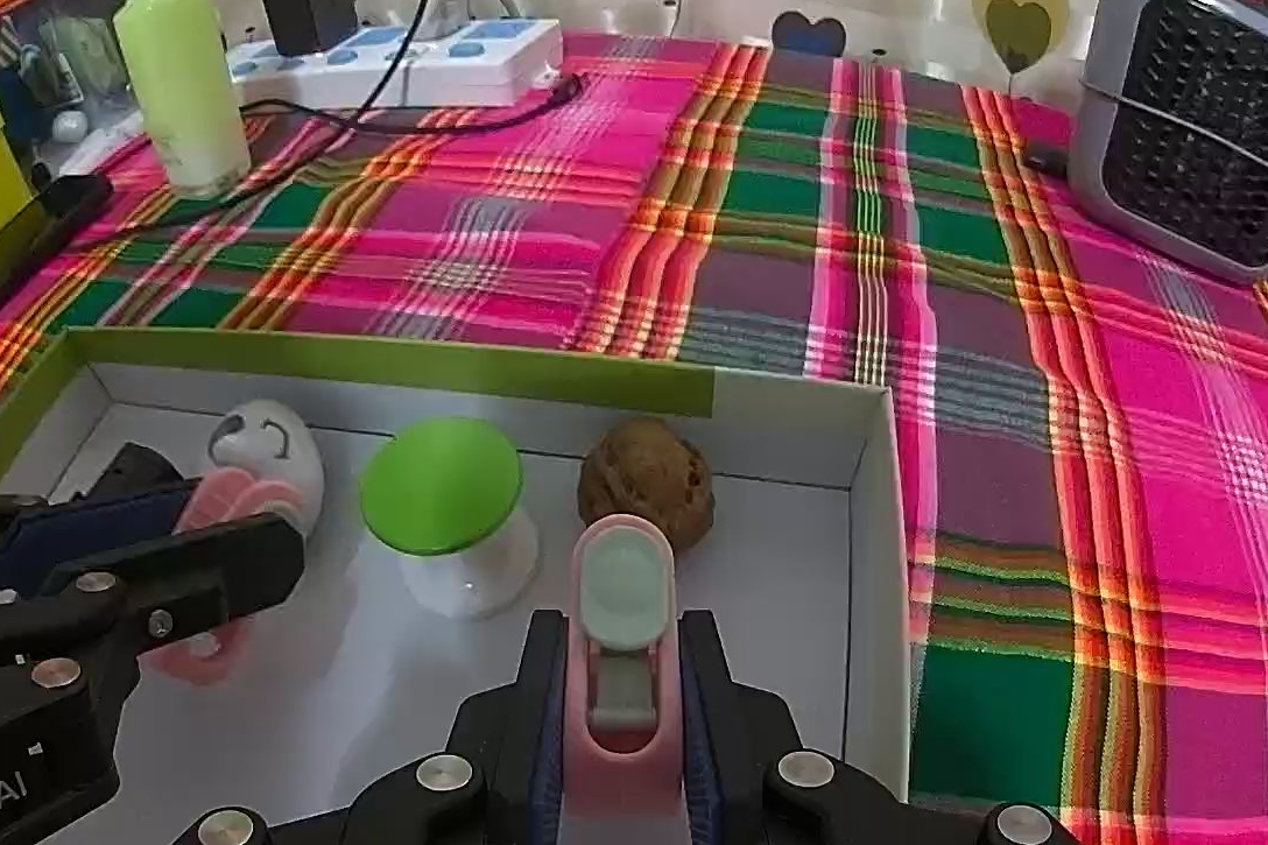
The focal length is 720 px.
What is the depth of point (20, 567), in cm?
10.1
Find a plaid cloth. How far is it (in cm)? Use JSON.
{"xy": [1191, 626], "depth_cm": 13.4}
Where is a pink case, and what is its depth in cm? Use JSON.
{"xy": [634, 779], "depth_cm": 9.8}
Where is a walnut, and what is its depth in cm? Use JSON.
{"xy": [641, 467], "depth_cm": 14.3}
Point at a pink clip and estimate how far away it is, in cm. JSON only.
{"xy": [226, 494], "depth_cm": 14.1}
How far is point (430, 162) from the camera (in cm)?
28.6
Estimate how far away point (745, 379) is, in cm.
14.6
